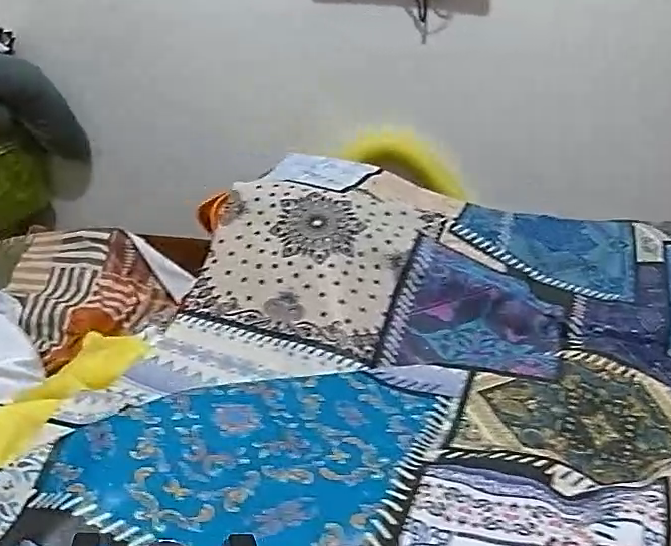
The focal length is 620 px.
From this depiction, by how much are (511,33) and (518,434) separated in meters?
1.14

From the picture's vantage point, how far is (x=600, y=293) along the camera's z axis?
2.397 feet

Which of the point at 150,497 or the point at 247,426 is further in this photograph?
the point at 247,426

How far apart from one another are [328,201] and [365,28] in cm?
86.2

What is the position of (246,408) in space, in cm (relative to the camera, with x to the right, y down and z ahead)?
(-6.1, 9.4, 41.9)

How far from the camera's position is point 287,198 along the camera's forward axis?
720mm

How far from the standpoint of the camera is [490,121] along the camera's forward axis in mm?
1429

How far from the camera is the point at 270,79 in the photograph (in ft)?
4.98

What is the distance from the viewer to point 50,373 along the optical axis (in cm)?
84.1

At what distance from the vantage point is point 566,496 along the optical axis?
363 mm

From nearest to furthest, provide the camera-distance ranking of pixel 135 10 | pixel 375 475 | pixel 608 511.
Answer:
1. pixel 608 511
2. pixel 375 475
3. pixel 135 10

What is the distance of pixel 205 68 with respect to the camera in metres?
1.54

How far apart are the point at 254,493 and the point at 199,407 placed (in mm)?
83

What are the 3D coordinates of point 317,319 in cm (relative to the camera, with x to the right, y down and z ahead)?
(-1.9, 4.7, 63.2)

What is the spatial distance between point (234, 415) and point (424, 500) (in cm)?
14.4

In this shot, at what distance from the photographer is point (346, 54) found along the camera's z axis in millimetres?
1450

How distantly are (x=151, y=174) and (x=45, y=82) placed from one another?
40.1 cm

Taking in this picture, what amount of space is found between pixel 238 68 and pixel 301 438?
4.259 ft

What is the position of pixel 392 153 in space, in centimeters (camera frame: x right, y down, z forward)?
(15.1, -29.7, 152.6)

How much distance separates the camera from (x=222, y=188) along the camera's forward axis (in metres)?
1.68

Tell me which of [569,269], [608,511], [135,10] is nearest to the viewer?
[608,511]

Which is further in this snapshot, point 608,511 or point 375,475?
point 375,475

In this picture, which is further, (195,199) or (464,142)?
(195,199)
